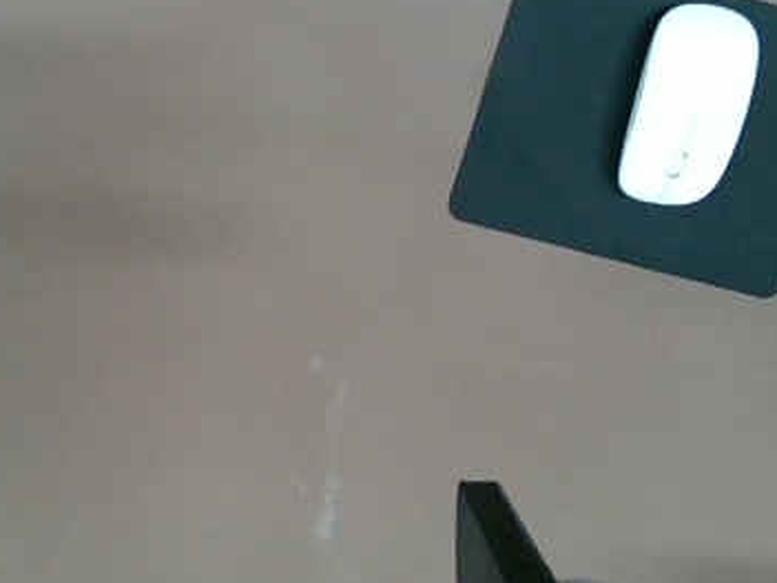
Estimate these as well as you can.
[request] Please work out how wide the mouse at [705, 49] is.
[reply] 6.0 cm
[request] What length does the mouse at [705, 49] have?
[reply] 11.1 cm
